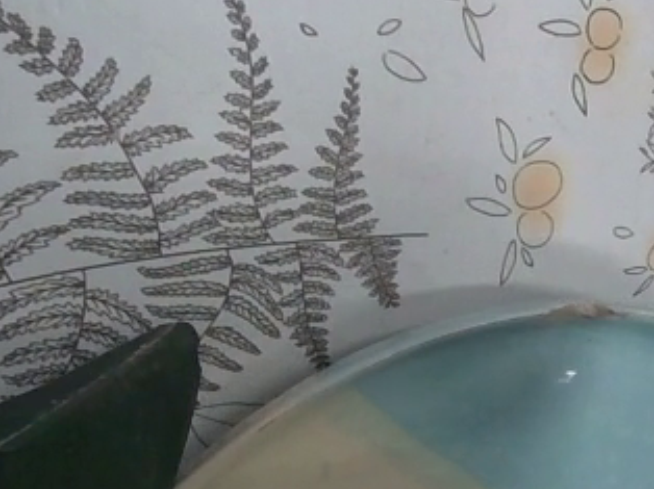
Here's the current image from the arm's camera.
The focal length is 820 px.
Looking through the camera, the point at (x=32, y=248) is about 14.4 centimetres away.
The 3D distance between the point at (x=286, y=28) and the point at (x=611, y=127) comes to 7.8 centimetres.
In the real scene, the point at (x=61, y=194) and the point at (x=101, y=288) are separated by 1.8 centimetres, point to point.
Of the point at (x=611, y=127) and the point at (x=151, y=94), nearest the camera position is the point at (x=151, y=94).
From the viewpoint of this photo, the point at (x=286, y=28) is 14.9 centimetres away.
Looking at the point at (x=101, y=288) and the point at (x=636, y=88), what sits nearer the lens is the point at (x=101, y=288).
